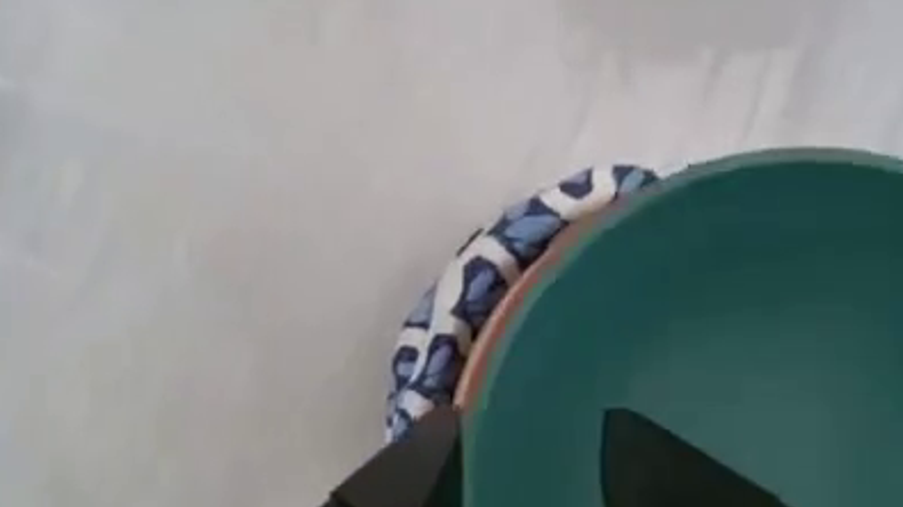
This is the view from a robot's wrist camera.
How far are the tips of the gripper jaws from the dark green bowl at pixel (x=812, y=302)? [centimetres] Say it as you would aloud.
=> fourteen centimetres
